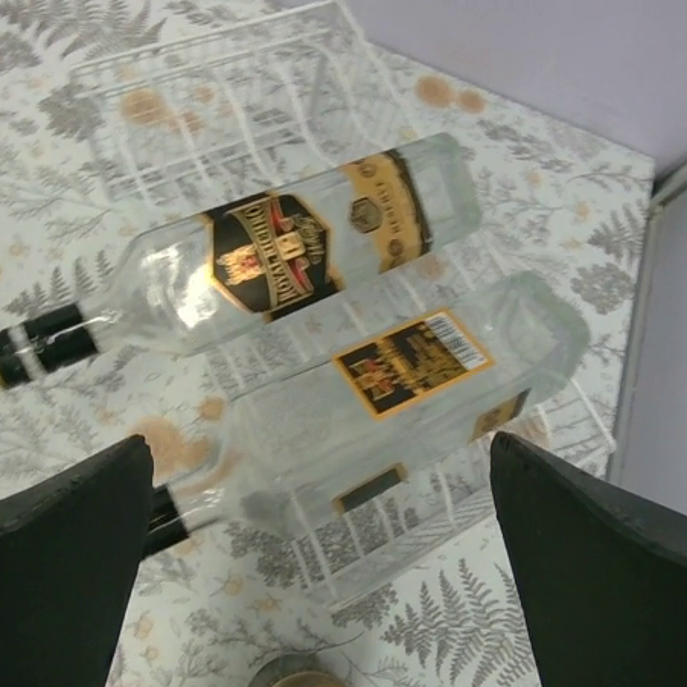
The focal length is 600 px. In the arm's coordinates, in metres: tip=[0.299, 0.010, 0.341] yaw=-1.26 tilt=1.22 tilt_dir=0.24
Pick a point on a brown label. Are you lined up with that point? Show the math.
Brown label: at (386, 209)
Where the gripper would land, going straight down: (268, 513)
Error right in the picture: about 0.058 m
Error up in the picture: about 0.161 m
Picture right, in the arm's axes = (cos(yaw), sin(yaw)) = (cos(-1.26), sin(-1.26)) = (0.306, -0.952)
Picture up, in the arm's axes = (-sin(yaw), cos(yaw)) = (0.952, 0.306)
Move = error right * picture right + error up * picture up = 0.058 * (0.306, -0.952) + 0.161 * (0.952, 0.306) = (0.171, -0.006) m
Goal = tip + move = (0.299, 0.010) + (0.171, -0.006) = (0.470, 0.004) m
Distance to move = sqrt(0.171^2 + (-0.006)^2) = 0.171 m
Lined up (within 0.02 m)? 0.171 >= 0.02, so no
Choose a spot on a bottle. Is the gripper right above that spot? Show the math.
Bottle: at (203, 277)
Where the gripper would land, going straight down: (268, 513)
Error right in the picture: about -0.037 m
Error up in the picture: about 0.111 m
Picture right, in the arm's axes = (cos(yaw), sin(yaw)) = (cos(-1.26), sin(-1.26)) = (0.306, -0.952)
Picture up, in the arm's axes = (-sin(yaw), cos(yaw)) = (0.952, 0.306)
Move = error right * picture right + error up * picture up = -0.037 * (0.306, -0.952) + 0.111 * (0.952, 0.306) = (0.094, 0.069) m
Goal = tip + move = (0.299, 0.010) + (0.094, 0.069) = (0.393, 0.079) m
Distance to move = sqrt(0.094^2 + 0.069^2) = 0.117 m
Lined up (within 0.02 m)? 0.117 >= 0.02, so no
